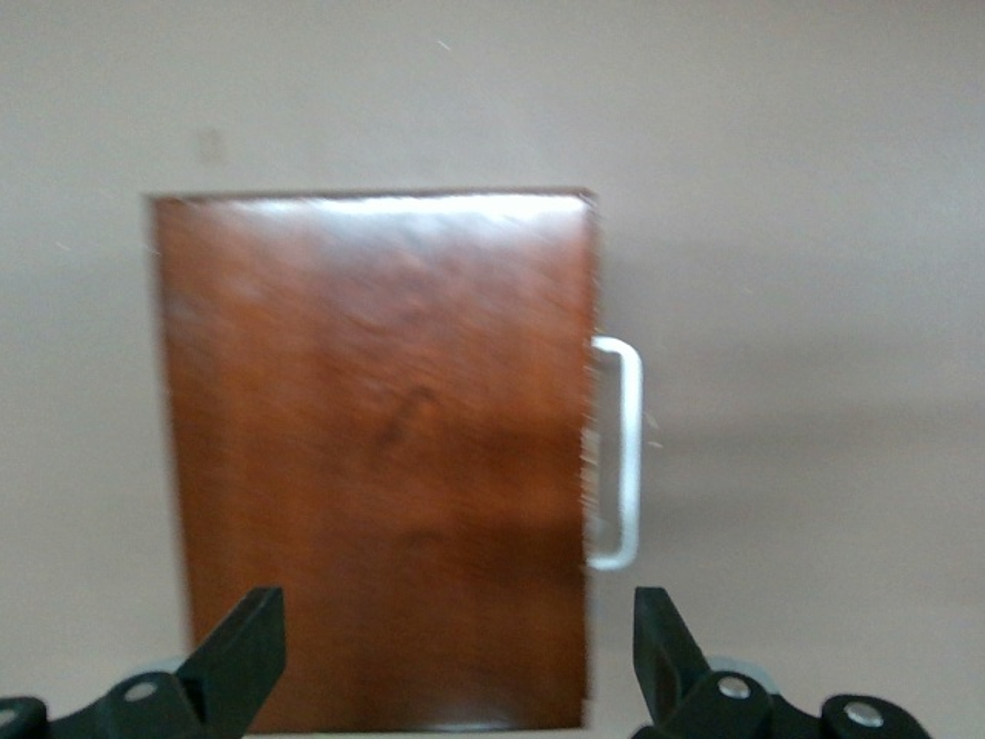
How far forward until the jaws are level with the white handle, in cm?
Something like 40.3 cm.

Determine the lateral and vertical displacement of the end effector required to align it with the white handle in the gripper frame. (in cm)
Adjust 13.7 cm to the right and 1.5 cm up.

